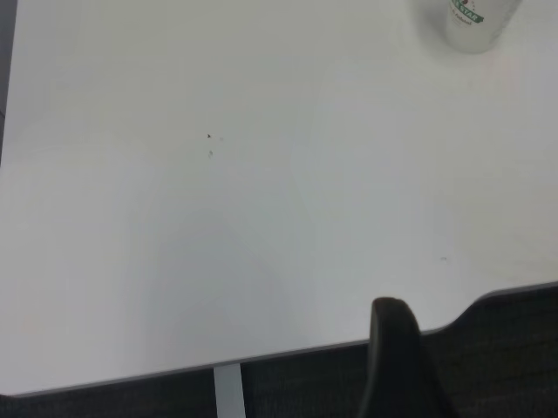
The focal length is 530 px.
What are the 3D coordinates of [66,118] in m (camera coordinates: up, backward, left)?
(0.106, -0.588, 0.238)

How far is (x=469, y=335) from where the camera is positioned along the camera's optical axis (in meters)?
1.402

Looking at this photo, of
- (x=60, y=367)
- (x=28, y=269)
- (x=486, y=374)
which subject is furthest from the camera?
(x=486, y=374)

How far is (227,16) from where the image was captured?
63.6 centimetres

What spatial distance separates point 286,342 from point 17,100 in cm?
40.6

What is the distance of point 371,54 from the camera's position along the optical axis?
0.601 metres

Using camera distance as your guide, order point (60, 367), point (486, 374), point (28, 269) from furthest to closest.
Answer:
1. point (486, 374)
2. point (28, 269)
3. point (60, 367)

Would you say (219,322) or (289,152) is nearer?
(219,322)

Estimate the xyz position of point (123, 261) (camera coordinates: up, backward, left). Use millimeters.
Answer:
(-45, -514, 155)

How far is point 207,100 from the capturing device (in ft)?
1.929

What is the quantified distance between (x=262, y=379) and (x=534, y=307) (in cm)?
73.9

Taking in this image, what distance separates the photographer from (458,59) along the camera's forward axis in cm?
59.1

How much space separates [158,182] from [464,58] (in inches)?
14.05

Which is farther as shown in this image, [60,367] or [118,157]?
[118,157]

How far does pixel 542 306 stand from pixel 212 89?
1186 millimetres

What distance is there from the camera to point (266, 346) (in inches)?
18.60

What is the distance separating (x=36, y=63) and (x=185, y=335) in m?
0.375

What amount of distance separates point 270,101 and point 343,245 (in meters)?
0.184

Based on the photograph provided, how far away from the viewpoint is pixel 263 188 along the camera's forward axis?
0.539 metres

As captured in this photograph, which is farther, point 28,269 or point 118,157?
point 118,157

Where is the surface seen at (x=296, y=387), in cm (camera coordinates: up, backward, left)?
(-44.5, -137.9, -3.1)

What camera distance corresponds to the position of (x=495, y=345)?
4.554 ft

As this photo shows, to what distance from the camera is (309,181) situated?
1.768 ft
